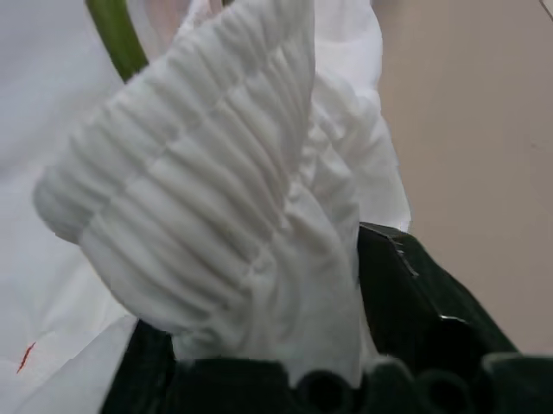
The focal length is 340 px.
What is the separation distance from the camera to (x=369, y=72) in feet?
0.387

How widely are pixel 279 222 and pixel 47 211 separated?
1.73 inches

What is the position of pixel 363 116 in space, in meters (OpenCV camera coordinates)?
(0.023, -0.024, 0.090)

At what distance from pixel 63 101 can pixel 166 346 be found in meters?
0.151

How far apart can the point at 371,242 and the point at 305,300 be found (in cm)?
2.1

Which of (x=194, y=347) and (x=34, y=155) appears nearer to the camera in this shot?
(x=194, y=347)

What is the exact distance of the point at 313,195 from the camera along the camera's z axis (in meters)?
0.068

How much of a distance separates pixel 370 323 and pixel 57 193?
0.223 feet

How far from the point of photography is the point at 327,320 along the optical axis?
68mm

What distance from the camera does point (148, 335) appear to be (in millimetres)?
64

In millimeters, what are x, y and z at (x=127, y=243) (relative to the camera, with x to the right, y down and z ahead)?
(-28, 7, 64)

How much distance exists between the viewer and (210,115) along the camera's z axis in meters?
0.061

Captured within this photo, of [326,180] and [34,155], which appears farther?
[34,155]

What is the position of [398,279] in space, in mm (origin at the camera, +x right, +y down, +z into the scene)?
(24, 14, 66)

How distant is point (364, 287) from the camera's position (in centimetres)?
7.8

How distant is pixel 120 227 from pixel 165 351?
0.080ft

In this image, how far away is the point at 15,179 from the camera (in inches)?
5.82

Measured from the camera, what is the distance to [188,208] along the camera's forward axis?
64 millimetres

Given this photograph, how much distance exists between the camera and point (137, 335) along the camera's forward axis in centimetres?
6.4

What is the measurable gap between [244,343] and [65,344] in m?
0.123
